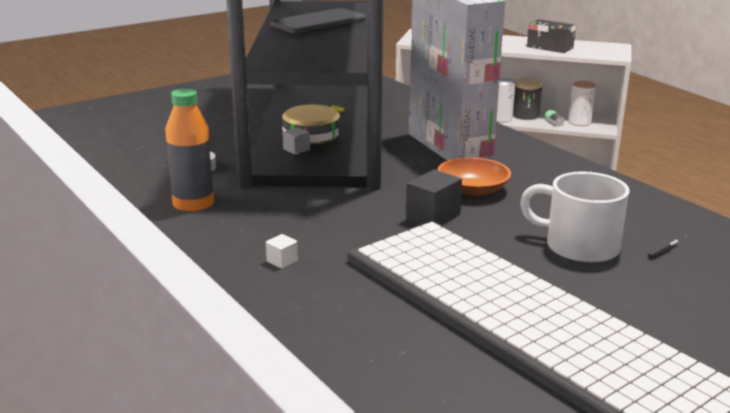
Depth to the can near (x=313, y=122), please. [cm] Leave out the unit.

126.8

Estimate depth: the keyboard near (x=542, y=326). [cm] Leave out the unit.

84.9

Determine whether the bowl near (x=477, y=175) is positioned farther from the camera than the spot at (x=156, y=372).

yes

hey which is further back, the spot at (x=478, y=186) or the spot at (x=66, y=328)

spot at (x=478, y=186)

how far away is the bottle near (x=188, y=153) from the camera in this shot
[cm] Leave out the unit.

108.4

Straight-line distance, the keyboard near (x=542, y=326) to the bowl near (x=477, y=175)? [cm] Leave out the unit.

39.3

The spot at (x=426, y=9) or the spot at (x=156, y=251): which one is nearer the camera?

spot at (x=156, y=251)

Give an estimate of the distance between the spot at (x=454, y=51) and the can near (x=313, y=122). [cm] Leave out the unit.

22.8

